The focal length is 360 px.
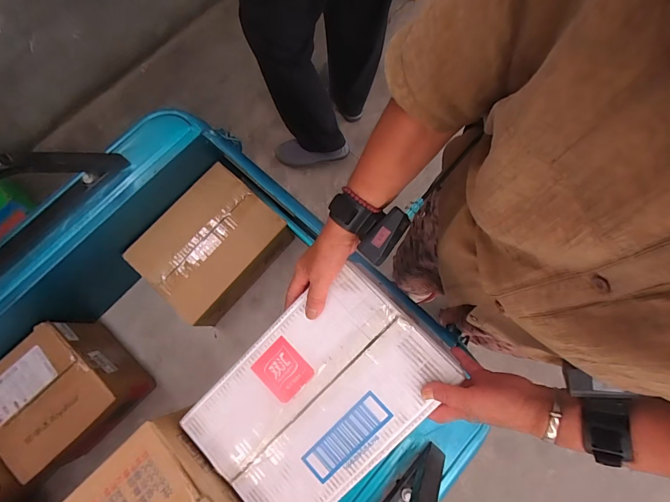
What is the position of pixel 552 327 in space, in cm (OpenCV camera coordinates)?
(18.9, 6.6, 31.1)

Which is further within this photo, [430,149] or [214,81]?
[214,81]

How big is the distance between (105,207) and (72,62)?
0.93 m

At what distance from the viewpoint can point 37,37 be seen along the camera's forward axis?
107.2cm

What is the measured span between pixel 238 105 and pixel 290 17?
1.828 feet

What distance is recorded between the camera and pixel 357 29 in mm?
999

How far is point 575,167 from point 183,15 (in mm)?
1556

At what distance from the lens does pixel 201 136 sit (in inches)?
26.58

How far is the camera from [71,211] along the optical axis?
63.1 centimetres

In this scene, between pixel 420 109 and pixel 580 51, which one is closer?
pixel 580 51

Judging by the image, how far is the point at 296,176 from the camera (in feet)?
4.27

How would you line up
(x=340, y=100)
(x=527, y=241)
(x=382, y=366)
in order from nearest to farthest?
1. (x=527, y=241)
2. (x=382, y=366)
3. (x=340, y=100)

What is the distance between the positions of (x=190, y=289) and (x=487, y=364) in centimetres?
85.6

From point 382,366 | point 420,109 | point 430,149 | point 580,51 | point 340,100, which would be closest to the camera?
point 580,51

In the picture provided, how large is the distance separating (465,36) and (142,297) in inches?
33.35

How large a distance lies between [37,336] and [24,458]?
0.20 m

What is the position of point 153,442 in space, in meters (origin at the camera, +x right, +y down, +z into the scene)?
(-0.228, 0.241, 0.452)

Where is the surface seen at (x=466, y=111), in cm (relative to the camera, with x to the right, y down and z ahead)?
(11.7, -12.4, 31.9)

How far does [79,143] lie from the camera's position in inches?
52.58

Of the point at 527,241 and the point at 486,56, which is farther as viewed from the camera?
the point at 527,241

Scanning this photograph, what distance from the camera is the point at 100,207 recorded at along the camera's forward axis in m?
0.64

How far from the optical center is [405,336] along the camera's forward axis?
442 mm

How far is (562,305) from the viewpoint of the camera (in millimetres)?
295
